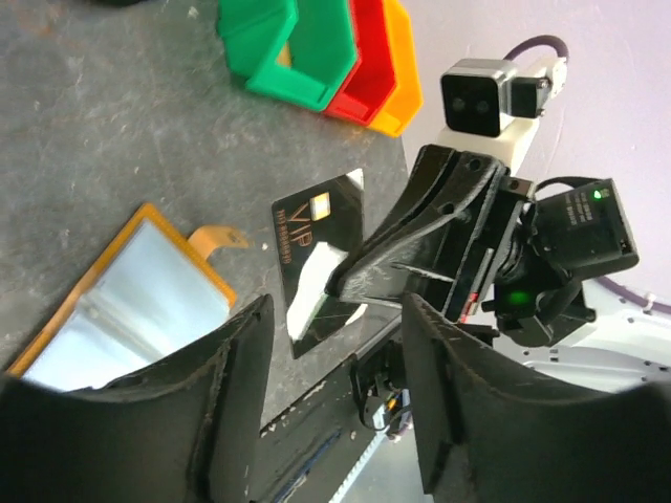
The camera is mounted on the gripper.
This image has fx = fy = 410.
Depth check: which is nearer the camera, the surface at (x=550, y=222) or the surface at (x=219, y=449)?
surface at (x=219, y=449)
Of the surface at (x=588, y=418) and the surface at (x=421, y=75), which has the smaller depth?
surface at (x=588, y=418)
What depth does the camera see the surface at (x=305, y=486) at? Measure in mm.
381
